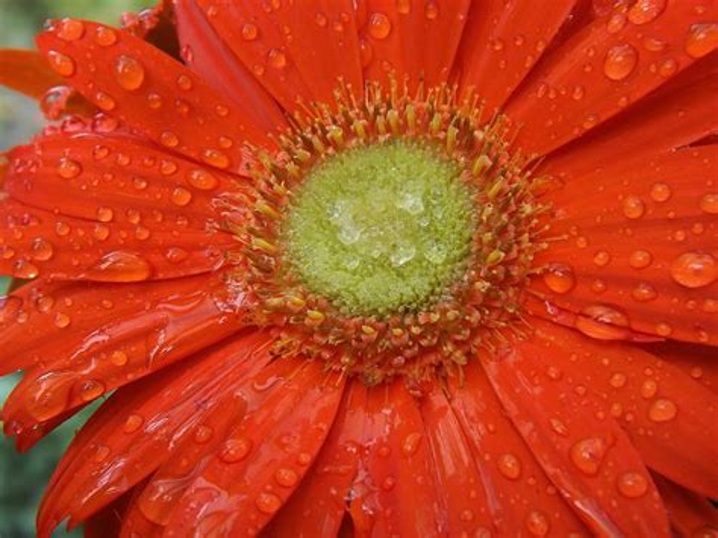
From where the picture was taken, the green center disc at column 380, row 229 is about 0.140 meters away.
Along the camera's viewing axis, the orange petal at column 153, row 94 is 0.141 meters out.
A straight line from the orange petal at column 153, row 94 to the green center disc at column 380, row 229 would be 0.027 meters long.
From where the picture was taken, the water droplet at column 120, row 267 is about 0.137 meters away.
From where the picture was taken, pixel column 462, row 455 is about 0.127 meters away.
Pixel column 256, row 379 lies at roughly 0.137 meters from the camera.
